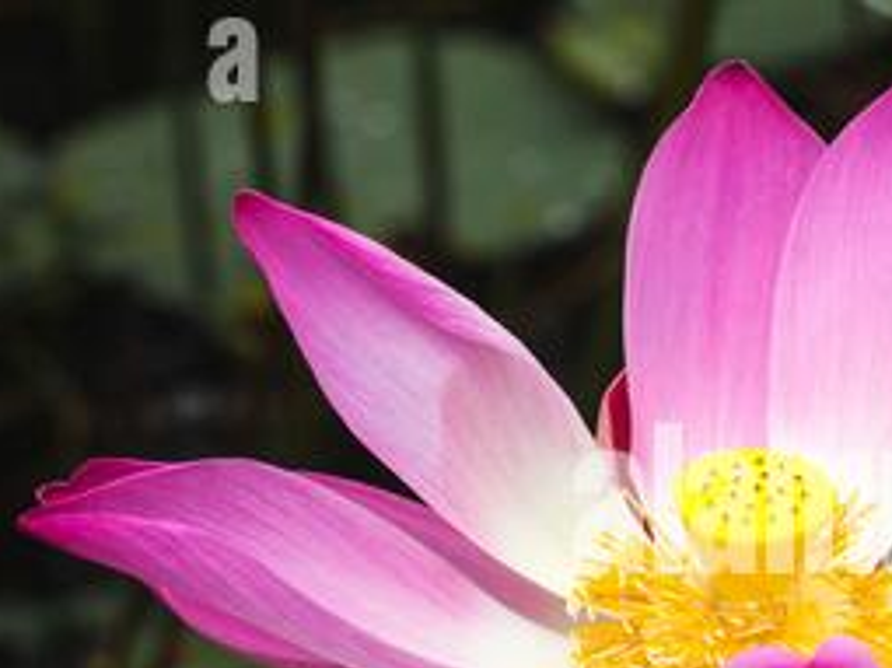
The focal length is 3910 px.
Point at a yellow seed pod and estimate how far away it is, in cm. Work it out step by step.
Location: (757, 508)
Edge pixels: (676, 498), (834, 515)
Apparent span = √((834 − 676)² + (515 − 498)²) = 159 px
Actual span ≈ 2.6 cm
Distance = focal length × actual span / apparent span = 3910 × 2.6 / 159 = 63.9 cm
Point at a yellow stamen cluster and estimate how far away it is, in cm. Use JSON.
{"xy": [739, 589], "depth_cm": 65.1}
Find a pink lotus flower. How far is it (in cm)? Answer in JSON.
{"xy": [767, 550], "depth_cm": 64.3}
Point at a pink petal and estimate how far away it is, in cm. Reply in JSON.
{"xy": [309, 578], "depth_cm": 60.3}
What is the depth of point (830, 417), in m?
0.665
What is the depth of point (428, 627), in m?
0.630
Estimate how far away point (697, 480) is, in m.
0.653
